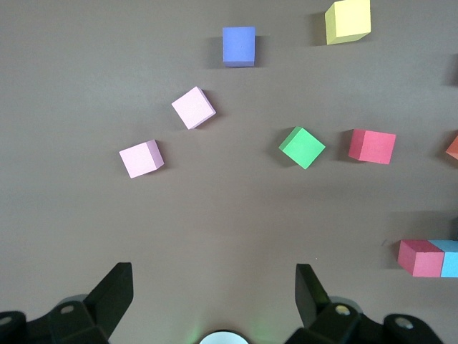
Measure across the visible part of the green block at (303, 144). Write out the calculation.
Real size ≈ 5.9 cm
Opposite edges: (292, 158), (311, 135)
Apparent size = sqrt((311 - 292)^2 + (158 - 135)^2) = 30 px
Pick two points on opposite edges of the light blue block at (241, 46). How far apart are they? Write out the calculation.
Real size ≈ 5.7 cm
Opposite edges: (223, 46), (254, 46)
Apparent size = 254 - 223 = 31 px
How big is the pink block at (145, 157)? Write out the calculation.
Real size ≈ 7.6 cm
Opposite edges: (124, 165), (159, 152)
Apparent size = sqrt((159 - 124)^2 + (165 - 152)^2) = 37 px
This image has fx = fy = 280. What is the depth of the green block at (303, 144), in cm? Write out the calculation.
Distance = focal length * real size / apparent size = 280 * 5.9 / 30 = 55.1 cm
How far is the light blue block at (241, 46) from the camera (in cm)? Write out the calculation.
Distance = focal length * real size / apparent size = 280 * 5.7 / 31 = 51.5 cm
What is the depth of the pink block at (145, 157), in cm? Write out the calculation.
Distance = focal length * real size / apparent size = 280 * 7.6 / 37 = 57.5 cm
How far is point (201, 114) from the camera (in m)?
0.544
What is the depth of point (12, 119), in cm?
62.1
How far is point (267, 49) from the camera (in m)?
0.571
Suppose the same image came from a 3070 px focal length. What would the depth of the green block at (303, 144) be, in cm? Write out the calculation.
Distance = focal length * real size / apparent size = 3070 * 5.9 / 30 = 603.8 cm
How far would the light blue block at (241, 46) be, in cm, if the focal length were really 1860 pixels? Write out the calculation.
Distance = focal length * real size / apparent size = 1860 * 5.7 / 31 = 342.0 cm
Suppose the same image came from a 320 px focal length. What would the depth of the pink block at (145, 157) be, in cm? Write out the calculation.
Distance = focal length * real size / apparent size = 320 * 7.6 / 37 = 65.7 cm
